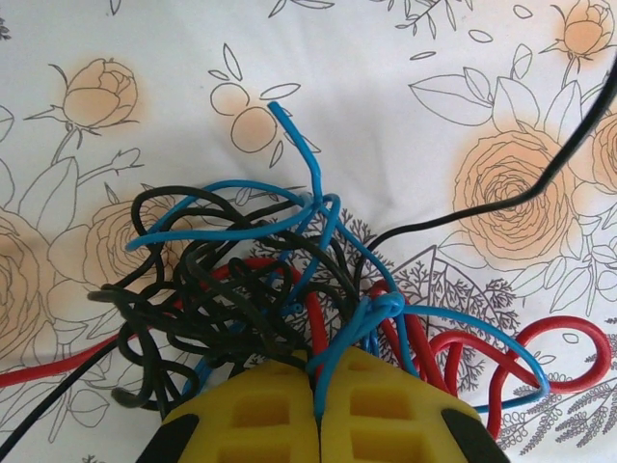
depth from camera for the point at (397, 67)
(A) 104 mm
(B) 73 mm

A

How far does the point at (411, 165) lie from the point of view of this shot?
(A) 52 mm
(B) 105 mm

B

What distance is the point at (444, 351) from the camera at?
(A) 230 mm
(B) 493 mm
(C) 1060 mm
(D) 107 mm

D

